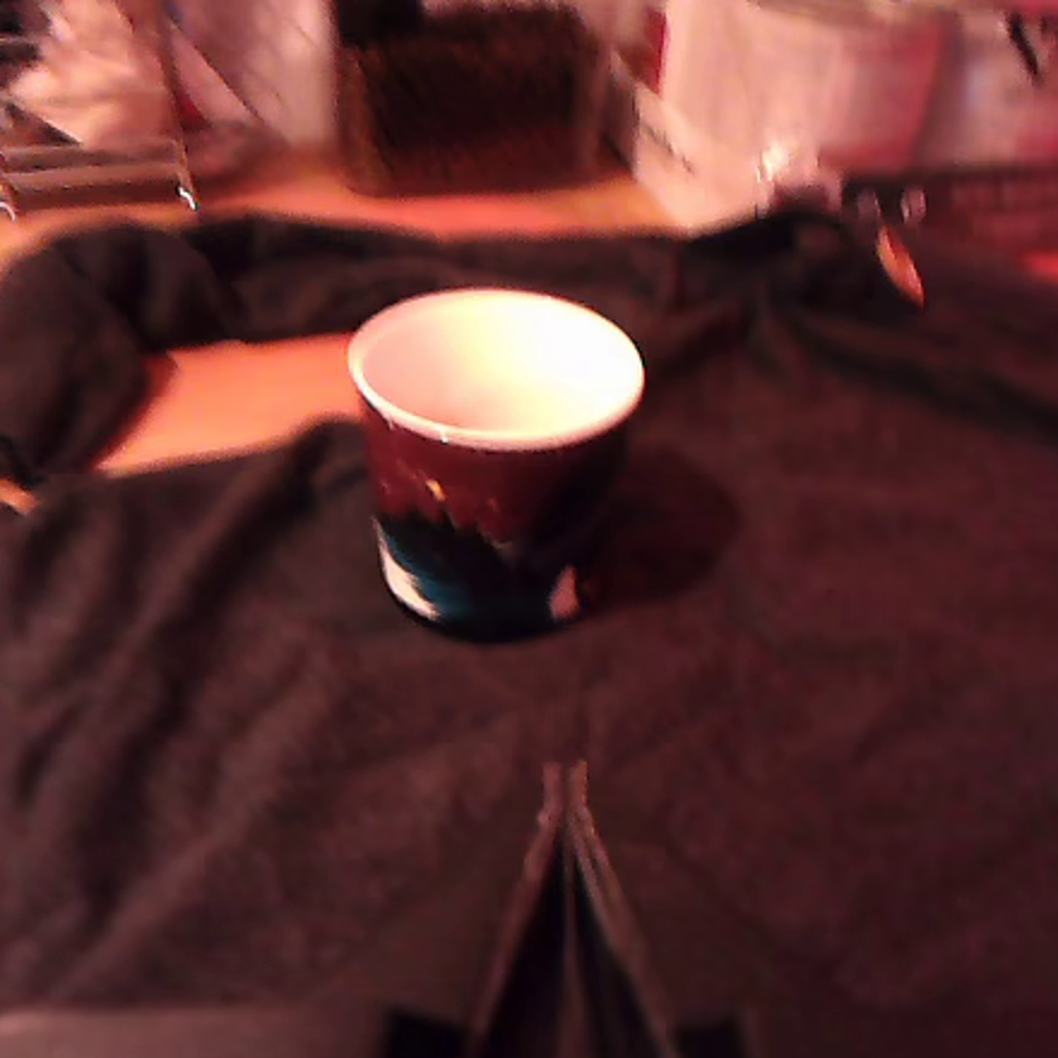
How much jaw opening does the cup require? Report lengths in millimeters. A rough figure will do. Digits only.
71
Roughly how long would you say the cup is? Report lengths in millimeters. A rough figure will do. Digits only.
106
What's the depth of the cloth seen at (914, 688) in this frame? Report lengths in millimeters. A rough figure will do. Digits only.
321
